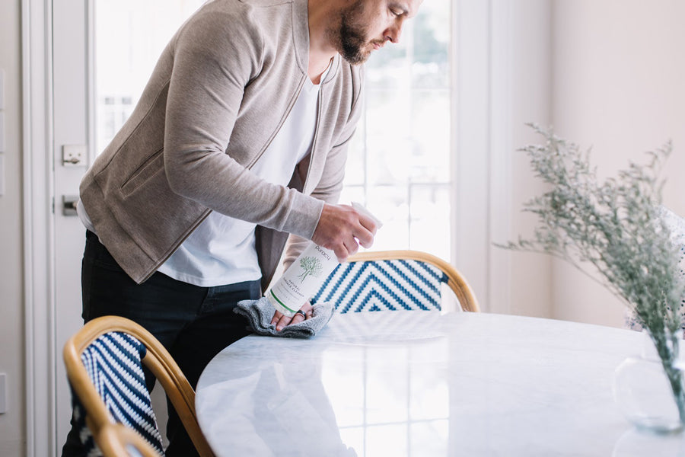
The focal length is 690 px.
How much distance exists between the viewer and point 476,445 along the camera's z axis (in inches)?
31.4

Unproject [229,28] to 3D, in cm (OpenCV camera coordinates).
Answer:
(-19, -34, 117)

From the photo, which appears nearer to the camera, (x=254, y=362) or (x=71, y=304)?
(x=254, y=362)

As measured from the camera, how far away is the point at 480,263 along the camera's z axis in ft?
8.48

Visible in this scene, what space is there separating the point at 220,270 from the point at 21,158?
1.14 metres

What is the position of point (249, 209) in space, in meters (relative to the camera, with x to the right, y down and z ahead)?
(-0.16, -0.03, 1.19)

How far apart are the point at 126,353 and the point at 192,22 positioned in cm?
58

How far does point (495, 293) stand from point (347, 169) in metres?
0.73

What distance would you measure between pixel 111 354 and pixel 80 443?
0.14m

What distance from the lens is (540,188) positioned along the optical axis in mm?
2551

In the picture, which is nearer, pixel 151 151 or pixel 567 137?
pixel 151 151

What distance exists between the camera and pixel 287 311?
127 centimetres

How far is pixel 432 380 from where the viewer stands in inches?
41.4

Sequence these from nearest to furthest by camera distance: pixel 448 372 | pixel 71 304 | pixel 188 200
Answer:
pixel 448 372 → pixel 188 200 → pixel 71 304

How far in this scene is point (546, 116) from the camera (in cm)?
259

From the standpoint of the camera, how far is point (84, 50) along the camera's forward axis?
2.23 meters

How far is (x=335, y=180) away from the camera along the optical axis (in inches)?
65.3

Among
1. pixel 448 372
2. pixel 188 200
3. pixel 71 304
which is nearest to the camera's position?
pixel 448 372

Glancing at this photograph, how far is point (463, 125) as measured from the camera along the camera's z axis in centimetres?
253

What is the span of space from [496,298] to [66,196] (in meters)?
1.57

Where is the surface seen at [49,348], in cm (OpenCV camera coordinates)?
(-97, 40, 227)

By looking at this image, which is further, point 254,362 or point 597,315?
point 597,315

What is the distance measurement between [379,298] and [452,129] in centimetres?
94
